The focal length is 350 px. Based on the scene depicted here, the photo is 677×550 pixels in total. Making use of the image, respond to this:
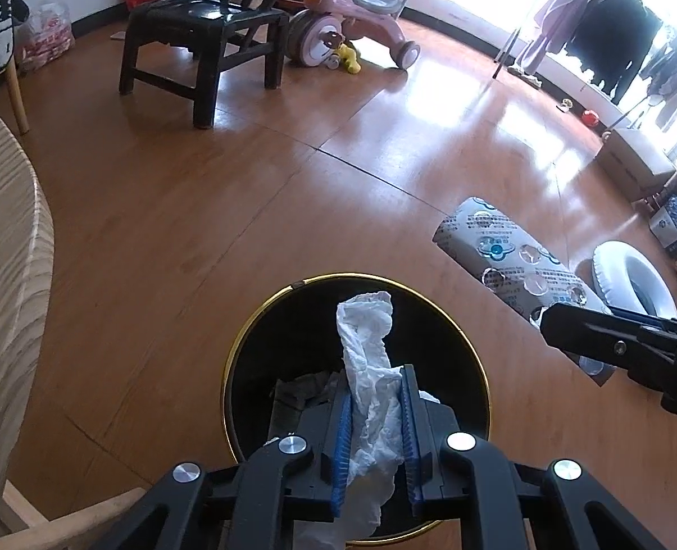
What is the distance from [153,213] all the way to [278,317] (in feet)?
1.54

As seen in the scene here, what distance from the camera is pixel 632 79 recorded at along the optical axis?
1.36 meters

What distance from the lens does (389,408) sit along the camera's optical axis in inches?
4.13

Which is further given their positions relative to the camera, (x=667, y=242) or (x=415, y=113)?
(x=667, y=242)

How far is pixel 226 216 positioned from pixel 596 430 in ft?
3.16

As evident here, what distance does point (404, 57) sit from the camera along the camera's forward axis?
1307mm

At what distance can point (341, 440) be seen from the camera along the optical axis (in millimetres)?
83

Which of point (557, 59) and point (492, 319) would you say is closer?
point (492, 319)

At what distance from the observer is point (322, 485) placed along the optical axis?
2.68 inches

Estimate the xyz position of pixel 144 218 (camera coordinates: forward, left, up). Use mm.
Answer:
(608, 391, 116)

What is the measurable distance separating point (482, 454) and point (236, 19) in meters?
0.93

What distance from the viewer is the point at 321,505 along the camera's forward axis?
2.50 inches

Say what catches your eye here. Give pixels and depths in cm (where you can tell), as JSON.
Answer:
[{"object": "black chair", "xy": [204, 35], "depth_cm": 62.8}, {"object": "pink ride-on toy", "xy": [350, 22]}, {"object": "crumpled white tissue", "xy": [367, 354], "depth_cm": 11.8}]

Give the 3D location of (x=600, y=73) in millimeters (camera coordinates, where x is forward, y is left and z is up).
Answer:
(1413, -1587, 1312)

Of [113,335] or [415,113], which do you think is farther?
[415,113]

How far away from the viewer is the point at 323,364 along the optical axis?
0.46m

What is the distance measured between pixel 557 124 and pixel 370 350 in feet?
7.68

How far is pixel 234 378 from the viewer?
0.26 metres
